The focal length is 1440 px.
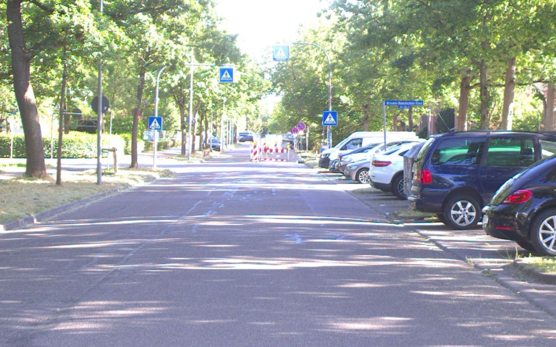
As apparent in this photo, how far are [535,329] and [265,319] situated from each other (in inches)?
90.6

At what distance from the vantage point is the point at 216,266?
57.6ft

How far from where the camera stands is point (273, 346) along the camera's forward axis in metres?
10.7

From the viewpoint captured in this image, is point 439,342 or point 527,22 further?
point 527,22

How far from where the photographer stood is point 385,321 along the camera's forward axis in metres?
12.4

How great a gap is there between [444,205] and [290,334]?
1443 centimetres

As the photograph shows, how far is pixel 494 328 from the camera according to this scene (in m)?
11.9

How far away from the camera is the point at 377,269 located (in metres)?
17.4

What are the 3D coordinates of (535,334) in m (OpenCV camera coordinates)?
(2.05, 1.27, 11.47)

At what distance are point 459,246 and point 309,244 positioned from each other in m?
2.21

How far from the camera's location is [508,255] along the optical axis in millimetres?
19710

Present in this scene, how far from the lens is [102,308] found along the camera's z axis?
1320cm

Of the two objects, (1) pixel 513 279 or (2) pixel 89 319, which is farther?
(1) pixel 513 279

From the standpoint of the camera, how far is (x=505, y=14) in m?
32.9

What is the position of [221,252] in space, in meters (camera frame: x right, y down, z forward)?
(-0.76, 1.07, 19.67)

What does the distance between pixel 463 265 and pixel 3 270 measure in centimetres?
569

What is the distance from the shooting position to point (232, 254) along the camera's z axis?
1912cm

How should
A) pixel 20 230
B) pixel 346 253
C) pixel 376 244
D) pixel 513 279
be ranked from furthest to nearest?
pixel 20 230
pixel 376 244
pixel 346 253
pixel 513 279

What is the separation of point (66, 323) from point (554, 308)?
4.47 meters

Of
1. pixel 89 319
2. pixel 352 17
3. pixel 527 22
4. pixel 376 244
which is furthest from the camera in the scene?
pixel 352 17

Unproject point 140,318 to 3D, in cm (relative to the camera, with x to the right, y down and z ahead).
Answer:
(-119, 125, 1250)

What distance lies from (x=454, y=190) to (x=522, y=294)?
1089cm

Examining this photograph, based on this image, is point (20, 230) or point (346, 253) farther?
point (20, 230)
